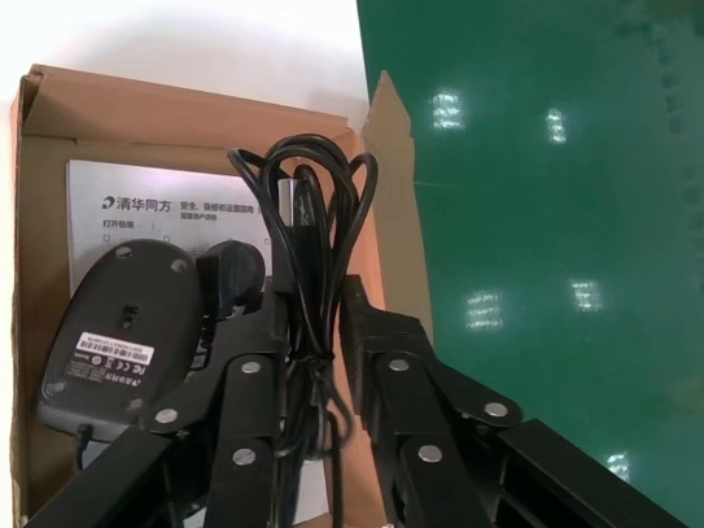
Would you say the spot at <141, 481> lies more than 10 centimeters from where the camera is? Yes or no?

no

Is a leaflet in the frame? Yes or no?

yes

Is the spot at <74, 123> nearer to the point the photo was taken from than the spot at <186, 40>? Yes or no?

yes

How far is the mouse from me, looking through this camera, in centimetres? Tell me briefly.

The camera is separated from the mouse by 23.8 centimeters.

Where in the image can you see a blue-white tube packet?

There isn't a blue-white tube packet in this view.

